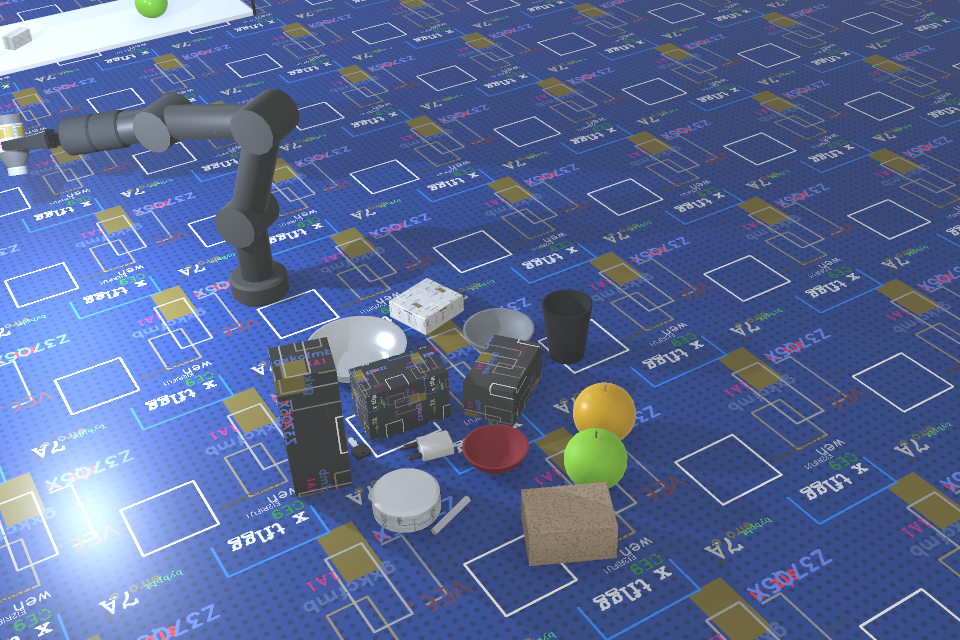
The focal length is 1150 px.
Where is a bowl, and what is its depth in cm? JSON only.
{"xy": [498, 325], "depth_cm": 174.1}
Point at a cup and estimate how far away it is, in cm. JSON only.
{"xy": [567, 324], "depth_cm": 161.7}
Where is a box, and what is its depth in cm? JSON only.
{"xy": [569, 523], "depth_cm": 133.9}
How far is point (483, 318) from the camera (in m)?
1.739
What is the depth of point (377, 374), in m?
1.539
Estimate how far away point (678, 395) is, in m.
1.603
